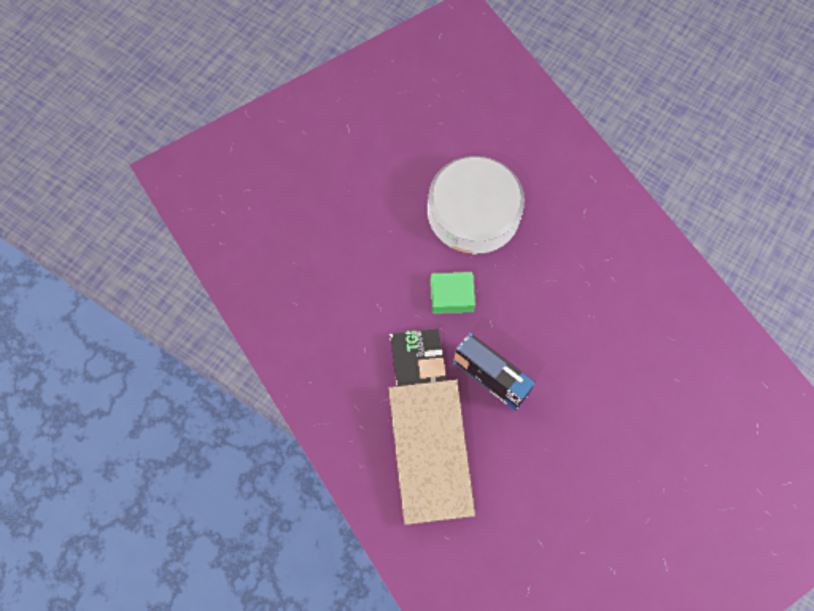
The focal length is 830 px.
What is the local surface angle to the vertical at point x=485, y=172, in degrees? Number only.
90

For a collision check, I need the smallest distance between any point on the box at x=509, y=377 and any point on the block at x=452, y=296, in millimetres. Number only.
33

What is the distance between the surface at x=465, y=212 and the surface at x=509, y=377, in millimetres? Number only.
155

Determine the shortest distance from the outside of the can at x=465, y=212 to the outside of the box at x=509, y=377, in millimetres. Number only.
88

